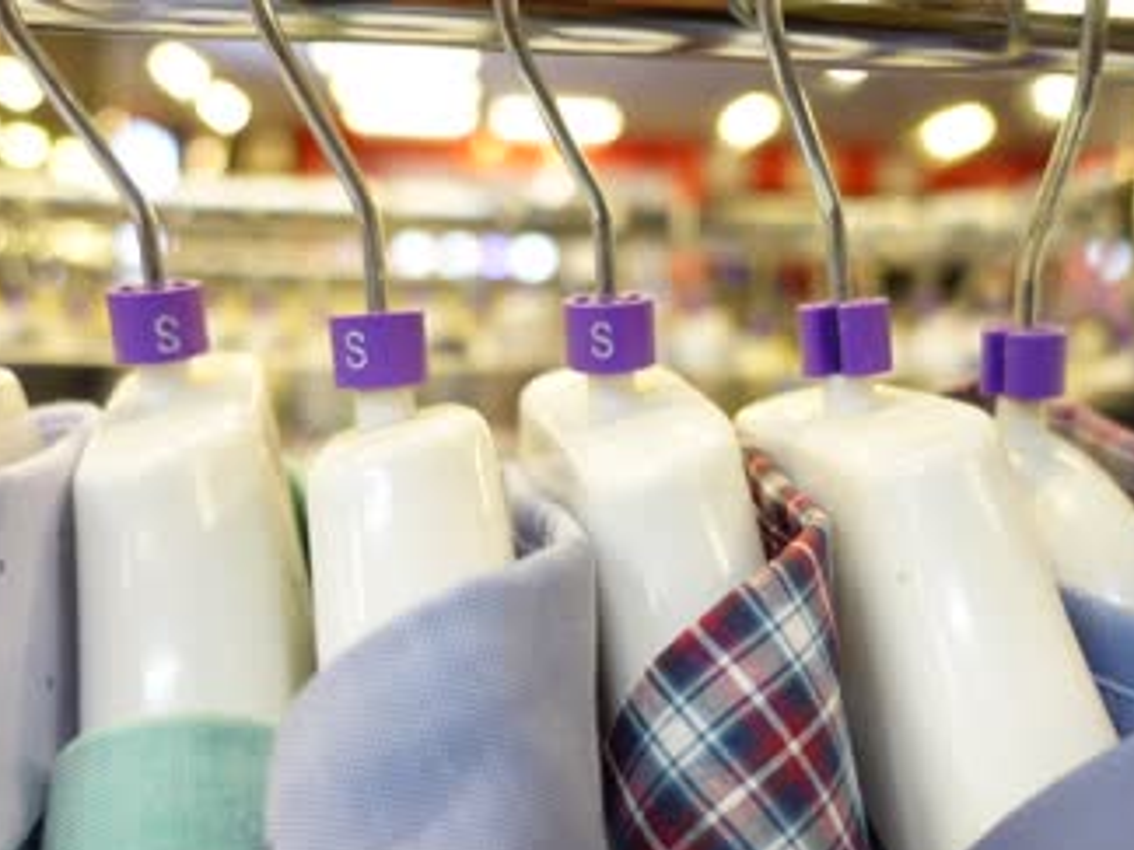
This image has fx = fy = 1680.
If I'm looking through this camera, how far away is the purple size tag located at column 159, row 323 (cm)? Round it. Reply in plain English.
=> The distance between the lens and the purple size tag located at column 159, row 323 is 29 centimeters.
Between the spot at pixel column 330, row 708 and the spot at pixel column 1055, row 473, which is further from where the shot was taken? Reply in plain English.
=> Between the spot at pixel column 1055, row 473 and the spot at pixel column 330, row 708, the more distant from the lens is the spot at pixel column 1055, row 473.
Could you work out the distance between the purple size tag located at column 159, row 323 and the spot at pixel column 1055, row 473 (cm)? Round it. Reply in plain English.
=> The estimated distance from the spot at pixel column 1055, row 473 to the purple size tag located at column 159, row 323 is 17 centimeters.
Looking at this photo, is the spot at pixel column 323, row 8 or the spot at pixel column 1, row 771 farther from where the picture was taken? Reply in plain English.
=> Checking the spot at pixel column 323, row 8 against the spot at pixel column 1, row 771, the farther from the camera turns out to be the spot at pixel column 323, row 8.
How much distance lies between the spot at pixel column 323, row 8 and the spot at pixel column 1, row 771, point to point (cm)? Round it. Reply in plain English.
=> A straight line from the spot at pixel column 323, row 8 to the spot at pixel column 1, row 771 would be 14 centimeters long.
